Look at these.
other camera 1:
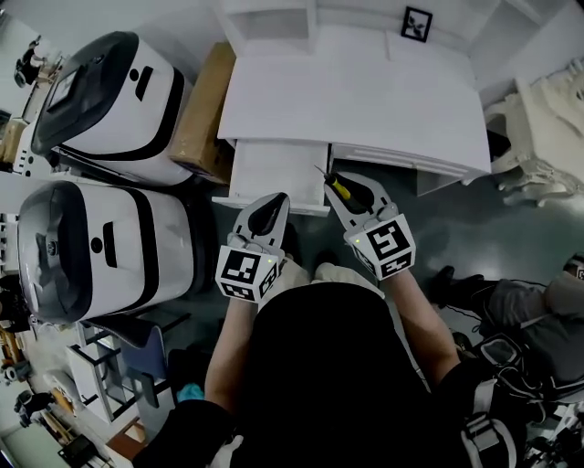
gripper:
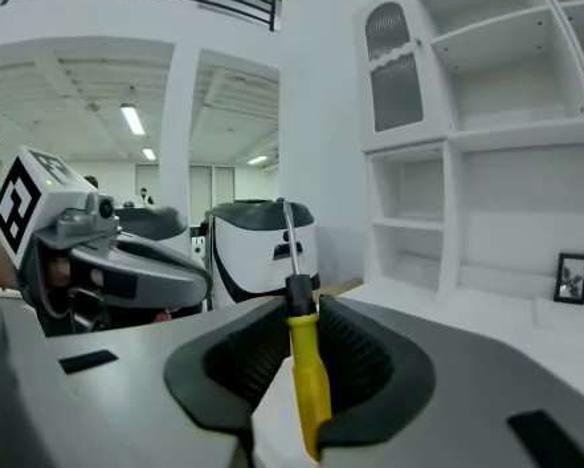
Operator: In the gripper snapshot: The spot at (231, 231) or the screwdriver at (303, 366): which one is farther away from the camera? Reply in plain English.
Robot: I'd go with the spot at (231, 231).
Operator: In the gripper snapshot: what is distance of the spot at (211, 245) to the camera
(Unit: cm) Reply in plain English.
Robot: I'd say 113.2 cm.
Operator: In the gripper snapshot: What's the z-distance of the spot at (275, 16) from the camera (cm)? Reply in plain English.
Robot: I'd estimate 163.5 cm.
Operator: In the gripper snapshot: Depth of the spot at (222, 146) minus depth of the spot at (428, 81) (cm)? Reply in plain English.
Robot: Approximately 382.3 cm.
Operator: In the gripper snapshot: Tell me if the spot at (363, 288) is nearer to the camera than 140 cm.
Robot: Yes.
